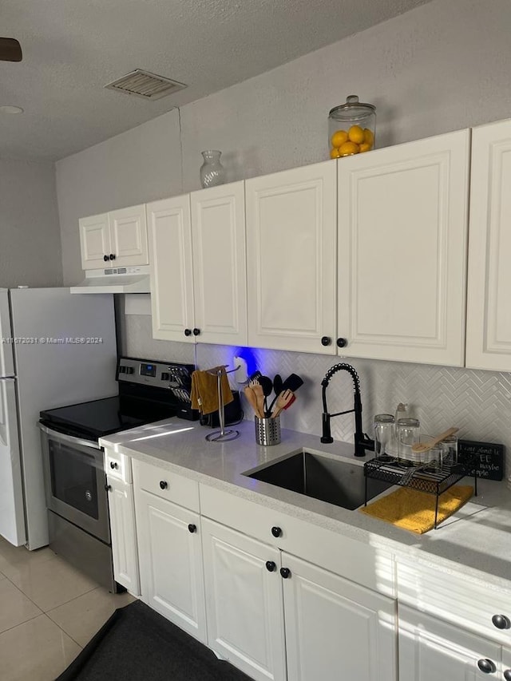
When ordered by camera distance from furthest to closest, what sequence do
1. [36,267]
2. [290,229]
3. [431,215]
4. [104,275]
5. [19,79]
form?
[36,267] → [104,275] → [19,79] → [290,229] → [431,215]

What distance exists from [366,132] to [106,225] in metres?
1.65

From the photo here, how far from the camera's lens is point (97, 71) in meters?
2.43

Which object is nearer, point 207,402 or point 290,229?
point 290,229

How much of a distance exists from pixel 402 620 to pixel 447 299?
0.98 meters

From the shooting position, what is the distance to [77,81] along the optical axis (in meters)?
2.54

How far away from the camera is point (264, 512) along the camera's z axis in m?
1.90

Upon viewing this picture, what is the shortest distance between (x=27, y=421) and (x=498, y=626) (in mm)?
2885

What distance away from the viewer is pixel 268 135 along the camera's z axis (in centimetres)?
255

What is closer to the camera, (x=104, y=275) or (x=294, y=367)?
(x=294, y=367)

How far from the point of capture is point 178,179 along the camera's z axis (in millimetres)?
3070

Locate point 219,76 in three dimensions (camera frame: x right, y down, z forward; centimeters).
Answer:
(-18, -131, 255)

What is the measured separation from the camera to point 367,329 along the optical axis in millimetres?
1878

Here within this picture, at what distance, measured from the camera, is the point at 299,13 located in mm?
2008

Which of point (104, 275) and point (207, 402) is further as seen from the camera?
point (104, 275)

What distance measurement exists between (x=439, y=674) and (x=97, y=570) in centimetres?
209

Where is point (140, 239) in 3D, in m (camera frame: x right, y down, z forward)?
(-0.62, -0.54, 2.78)

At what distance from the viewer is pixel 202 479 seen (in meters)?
2.11

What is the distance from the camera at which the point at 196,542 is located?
220cm

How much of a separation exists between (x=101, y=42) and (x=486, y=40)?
1511 mm

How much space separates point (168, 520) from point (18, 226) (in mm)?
2691

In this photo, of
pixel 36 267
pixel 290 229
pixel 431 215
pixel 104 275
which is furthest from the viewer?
pixel 36 267

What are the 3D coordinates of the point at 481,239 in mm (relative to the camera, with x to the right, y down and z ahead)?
(685, -306, 1566)
